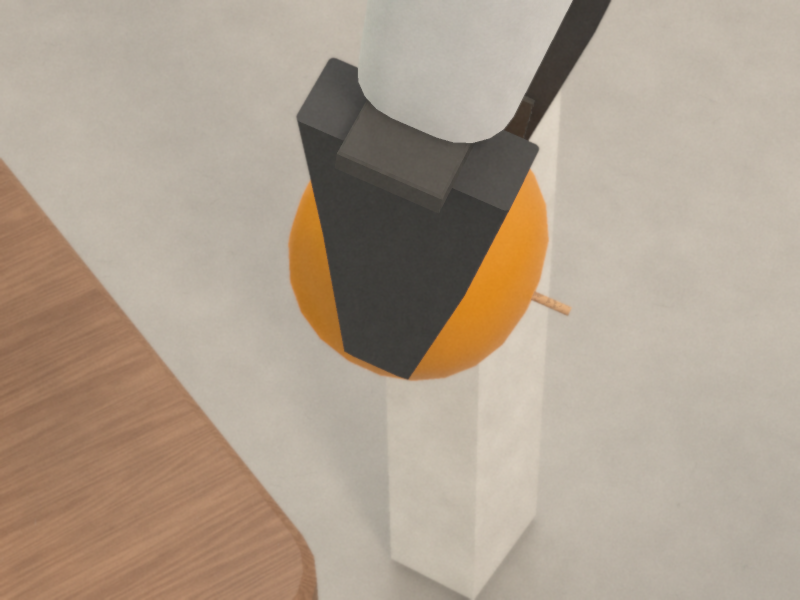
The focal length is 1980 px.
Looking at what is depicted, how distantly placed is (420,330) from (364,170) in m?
0.087

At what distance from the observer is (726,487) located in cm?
149.8

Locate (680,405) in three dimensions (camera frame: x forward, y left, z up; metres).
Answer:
(1.554, -0.220, -0.083)

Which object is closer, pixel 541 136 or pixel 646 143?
pixel 541 136

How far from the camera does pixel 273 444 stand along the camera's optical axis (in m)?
1.533

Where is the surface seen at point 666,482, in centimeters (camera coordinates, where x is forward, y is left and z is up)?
(150.2, -20.2, -13.9)

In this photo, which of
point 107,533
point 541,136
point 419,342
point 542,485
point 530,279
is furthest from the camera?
point 542,485

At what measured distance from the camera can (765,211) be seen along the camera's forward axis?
5.590ft

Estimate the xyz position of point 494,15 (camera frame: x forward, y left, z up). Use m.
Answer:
(0.335, -0.016, 0.048)

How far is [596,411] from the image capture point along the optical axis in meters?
1.551

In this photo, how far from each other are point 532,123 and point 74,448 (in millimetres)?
489

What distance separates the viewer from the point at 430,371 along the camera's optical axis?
490mm

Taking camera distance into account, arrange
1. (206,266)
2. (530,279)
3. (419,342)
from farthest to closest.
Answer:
(206,266)
(530,279)
(419,342)

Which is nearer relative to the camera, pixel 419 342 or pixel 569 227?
pixel 419 342

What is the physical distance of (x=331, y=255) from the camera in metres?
0.436

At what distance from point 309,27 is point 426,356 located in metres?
1.433

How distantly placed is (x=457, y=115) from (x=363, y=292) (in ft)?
0.298

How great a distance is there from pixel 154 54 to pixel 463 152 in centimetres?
152.4

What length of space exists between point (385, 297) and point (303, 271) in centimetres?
4.7

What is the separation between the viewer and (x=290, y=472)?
4.965 feet

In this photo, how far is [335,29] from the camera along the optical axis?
1.883 metres

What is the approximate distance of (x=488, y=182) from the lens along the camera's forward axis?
1.230 ft
